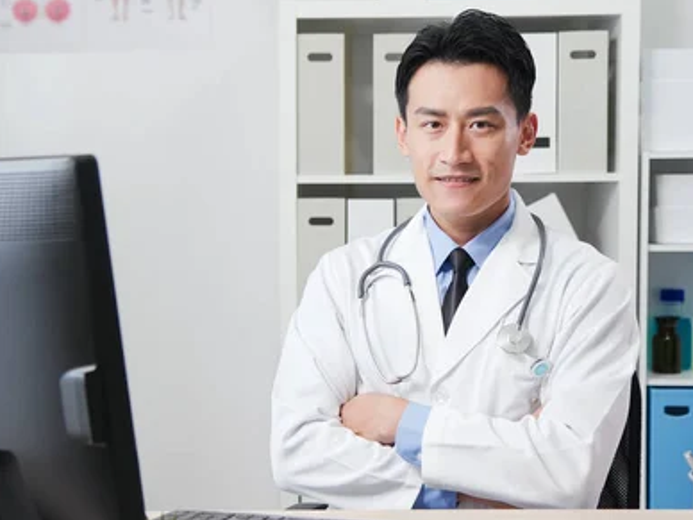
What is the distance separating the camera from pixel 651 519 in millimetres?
1485

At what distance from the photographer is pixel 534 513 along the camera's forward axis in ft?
4.91

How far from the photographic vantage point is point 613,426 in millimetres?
1668

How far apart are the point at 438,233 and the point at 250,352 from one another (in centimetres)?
138

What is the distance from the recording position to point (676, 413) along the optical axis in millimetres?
2774

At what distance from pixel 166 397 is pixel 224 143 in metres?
0.75

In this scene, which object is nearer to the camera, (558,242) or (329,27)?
(558,242)

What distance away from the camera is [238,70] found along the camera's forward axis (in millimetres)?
3067

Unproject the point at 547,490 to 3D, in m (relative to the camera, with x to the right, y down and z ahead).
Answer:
(0.29, 0.33, 1.60)

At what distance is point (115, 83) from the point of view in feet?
10.1

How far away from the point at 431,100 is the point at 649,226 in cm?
123

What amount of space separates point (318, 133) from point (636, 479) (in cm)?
125

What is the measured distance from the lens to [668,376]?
2817mm

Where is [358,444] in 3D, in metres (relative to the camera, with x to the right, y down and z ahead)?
(0.02, 0.28, 1.68)

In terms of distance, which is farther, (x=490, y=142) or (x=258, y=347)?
(x=258, y=347)

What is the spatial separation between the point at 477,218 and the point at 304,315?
0.33m

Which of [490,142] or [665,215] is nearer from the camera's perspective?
[490,142]

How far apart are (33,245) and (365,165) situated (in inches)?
88.4

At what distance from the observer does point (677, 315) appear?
9.87 feet

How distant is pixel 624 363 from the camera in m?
1.71

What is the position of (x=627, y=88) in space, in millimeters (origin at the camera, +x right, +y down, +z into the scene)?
(670, -409, 2673)
